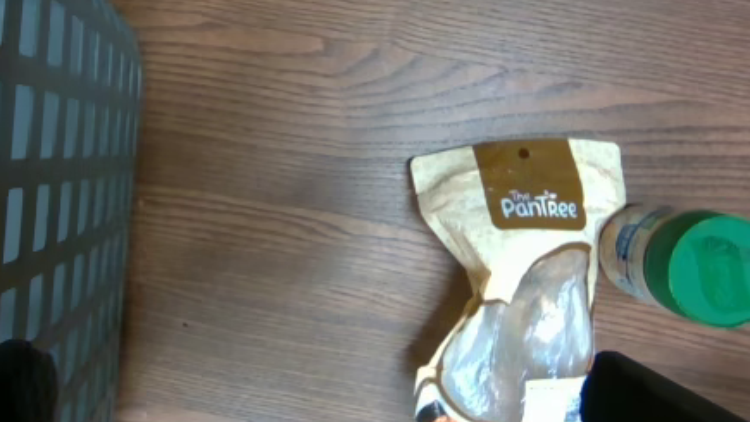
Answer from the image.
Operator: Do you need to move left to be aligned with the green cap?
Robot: no
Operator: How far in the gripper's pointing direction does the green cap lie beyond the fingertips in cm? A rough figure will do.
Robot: 20
